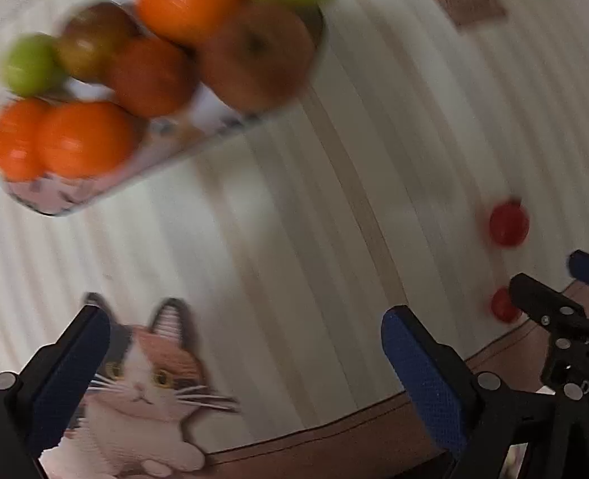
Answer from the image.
Q1. Less than 28 centimeters between the lens and the spot at (335, 22)?
A1. yes

Q2. Give me the direct distance from the spot at (335, 22) to the spot at (288, 146).
A2. about 10.8 centimeters

Q3. Say the depth of the spot at (516, 79).
A3. about 22.2 centimeters

Q4. Tell me the distance from the viewpoint to the spot at (288, 146).
A4. about 22.2 centimeters

